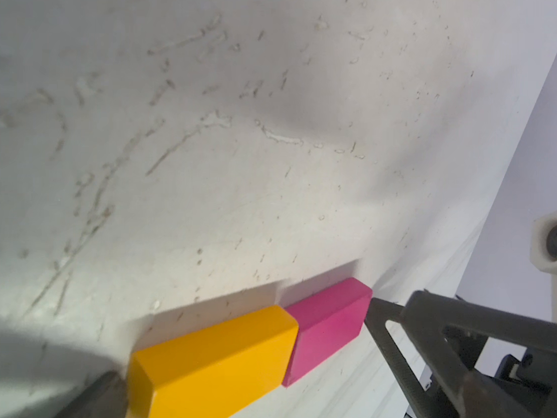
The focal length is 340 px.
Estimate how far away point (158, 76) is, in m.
0.07
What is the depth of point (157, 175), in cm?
8.3
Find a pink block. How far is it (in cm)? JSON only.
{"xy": [329, 314], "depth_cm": 15.2}
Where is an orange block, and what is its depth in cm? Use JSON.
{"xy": [199, 376], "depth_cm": 10.0}
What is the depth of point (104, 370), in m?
0.09
